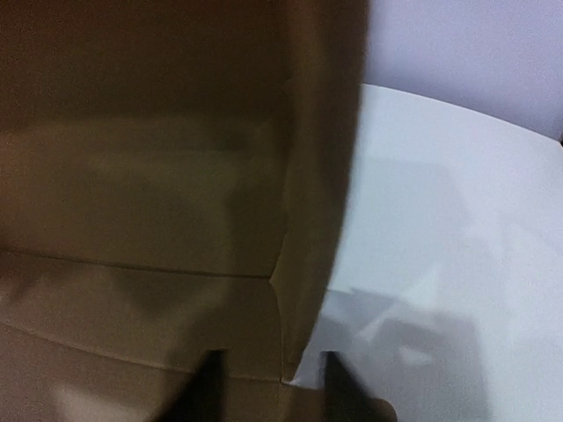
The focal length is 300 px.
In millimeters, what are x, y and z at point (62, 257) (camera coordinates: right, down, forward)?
(-151, 33, 177)

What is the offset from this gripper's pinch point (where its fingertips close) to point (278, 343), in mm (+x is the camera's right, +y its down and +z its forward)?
(2, 18, 56)

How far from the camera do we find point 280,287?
16.8 centimetres

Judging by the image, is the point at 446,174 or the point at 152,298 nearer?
the point at 152,298

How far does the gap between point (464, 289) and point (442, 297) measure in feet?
0.064

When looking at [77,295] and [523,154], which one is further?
[523,154]

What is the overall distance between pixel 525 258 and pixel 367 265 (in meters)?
0.141

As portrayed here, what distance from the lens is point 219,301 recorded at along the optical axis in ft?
0.543

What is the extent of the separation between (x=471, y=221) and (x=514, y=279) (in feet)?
0.191

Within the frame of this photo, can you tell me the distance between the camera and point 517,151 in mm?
278

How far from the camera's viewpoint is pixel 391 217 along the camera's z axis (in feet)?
0.677

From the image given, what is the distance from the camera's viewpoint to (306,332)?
0.151 m

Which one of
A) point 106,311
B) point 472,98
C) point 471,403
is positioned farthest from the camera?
point 472,98

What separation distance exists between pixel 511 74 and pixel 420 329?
1.261 ft

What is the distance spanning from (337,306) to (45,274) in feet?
0.651

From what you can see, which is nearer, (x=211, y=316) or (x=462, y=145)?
(x=211, y=316)

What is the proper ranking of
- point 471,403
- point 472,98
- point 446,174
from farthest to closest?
point 472,98
point 446,174
point 471,403

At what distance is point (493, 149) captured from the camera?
0.900ft

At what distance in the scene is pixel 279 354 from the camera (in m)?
0.145

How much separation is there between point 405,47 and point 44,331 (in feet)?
1.554

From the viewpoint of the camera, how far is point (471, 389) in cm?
12.1

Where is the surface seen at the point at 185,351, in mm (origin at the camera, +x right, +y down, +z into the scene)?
(-47, 75, 145)

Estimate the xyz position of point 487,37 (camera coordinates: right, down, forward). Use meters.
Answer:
(0.279, -0.227, 0.277)

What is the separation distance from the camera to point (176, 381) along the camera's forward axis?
5.21 inches

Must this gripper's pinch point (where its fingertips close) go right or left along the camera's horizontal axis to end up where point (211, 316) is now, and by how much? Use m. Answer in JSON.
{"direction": "left", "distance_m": 0.035}

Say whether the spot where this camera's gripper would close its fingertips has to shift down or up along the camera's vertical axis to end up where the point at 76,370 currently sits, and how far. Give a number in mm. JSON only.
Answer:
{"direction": "down", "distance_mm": 38}

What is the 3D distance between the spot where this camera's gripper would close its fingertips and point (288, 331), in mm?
60
